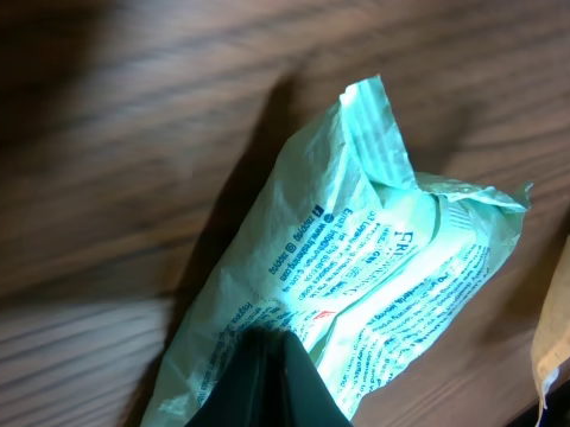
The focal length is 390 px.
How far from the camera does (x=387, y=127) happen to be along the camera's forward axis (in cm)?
8.0

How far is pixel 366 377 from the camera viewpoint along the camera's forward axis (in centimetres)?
11.2

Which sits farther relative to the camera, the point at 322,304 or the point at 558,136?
the point at 558,136

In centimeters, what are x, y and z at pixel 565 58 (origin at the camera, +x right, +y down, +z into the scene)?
(8.8, -4.9, 12.3)

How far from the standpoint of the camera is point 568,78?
130mm

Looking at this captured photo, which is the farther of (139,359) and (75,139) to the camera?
(139,359)

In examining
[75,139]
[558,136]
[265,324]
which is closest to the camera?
[75,139]

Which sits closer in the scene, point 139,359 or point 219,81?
point 219,81

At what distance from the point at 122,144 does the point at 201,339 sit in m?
0.049

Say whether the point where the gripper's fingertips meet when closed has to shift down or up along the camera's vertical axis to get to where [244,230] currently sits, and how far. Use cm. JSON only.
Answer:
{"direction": "up", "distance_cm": 3.0}

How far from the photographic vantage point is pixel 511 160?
5.43 inches

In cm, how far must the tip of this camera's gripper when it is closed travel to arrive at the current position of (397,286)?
3.6

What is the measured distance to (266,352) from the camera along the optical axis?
8.2 centimetres

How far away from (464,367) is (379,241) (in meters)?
0.195

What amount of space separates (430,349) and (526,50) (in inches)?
5.38

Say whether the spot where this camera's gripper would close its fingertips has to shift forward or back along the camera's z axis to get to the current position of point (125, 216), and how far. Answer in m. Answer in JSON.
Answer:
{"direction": "back", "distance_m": 0.021}

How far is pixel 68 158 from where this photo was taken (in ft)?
0.210

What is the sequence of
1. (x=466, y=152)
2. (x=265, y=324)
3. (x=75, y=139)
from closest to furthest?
(x=75, y=139), (x=265, y=324), (x=466, y=152)

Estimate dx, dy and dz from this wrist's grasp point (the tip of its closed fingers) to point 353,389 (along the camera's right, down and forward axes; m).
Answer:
(0.024, 0.017, 0.017)

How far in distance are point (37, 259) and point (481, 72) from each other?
0.116 metres

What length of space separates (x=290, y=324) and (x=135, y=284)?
0.118 feet

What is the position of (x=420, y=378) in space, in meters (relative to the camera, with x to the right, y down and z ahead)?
(0.072, 0.088, 0.206)

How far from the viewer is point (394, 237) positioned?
0.084m

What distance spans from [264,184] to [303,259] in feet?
0.065

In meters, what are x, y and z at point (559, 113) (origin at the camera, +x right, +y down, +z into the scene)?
(0.097, -0.035, 0.138)

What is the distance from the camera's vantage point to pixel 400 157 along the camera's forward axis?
0.082 m

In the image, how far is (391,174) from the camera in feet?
0.268
